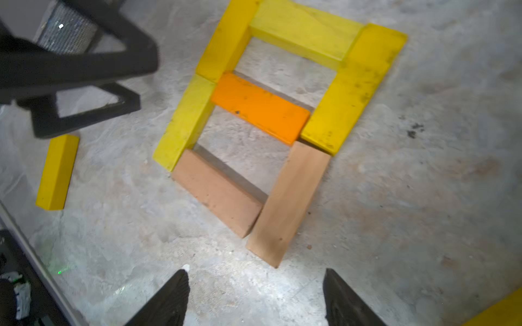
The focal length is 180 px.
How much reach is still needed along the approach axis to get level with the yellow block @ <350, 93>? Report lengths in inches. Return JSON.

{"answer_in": 3.4}

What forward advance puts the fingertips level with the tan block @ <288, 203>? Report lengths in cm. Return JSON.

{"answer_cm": 5.6}

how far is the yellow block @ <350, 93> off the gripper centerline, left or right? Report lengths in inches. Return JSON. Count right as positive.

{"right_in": 2.9}

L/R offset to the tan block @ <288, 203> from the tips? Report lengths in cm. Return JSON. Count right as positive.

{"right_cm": 2.6}

